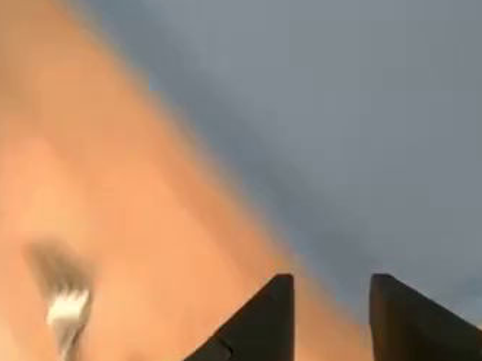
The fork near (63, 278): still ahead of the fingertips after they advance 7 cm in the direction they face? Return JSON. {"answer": true}
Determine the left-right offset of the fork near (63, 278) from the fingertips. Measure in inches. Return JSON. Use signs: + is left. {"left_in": 6.0}
